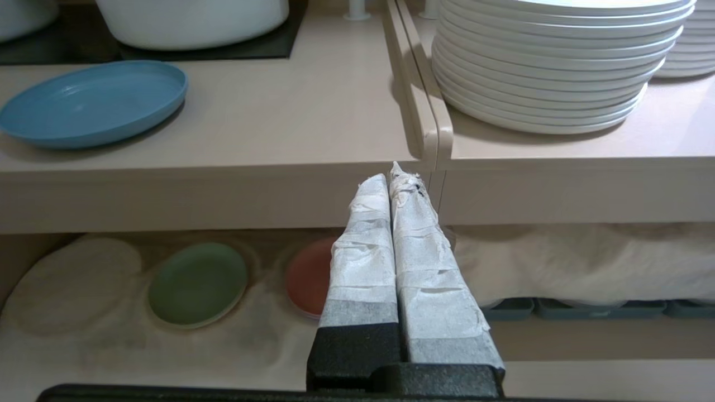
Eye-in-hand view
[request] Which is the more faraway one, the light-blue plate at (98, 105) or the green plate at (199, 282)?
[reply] the green plate
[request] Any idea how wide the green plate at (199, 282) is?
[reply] 0.191 m
